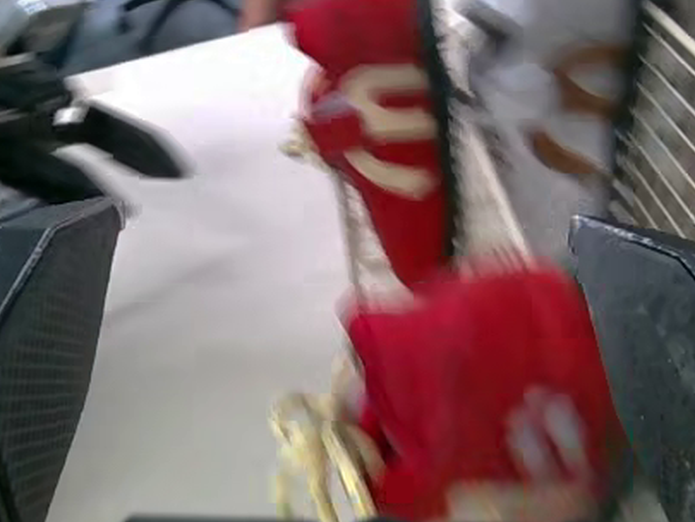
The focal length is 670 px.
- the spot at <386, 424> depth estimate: 187 millimeters.
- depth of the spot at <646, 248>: 86 millimeters.
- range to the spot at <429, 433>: 181 millimeters.
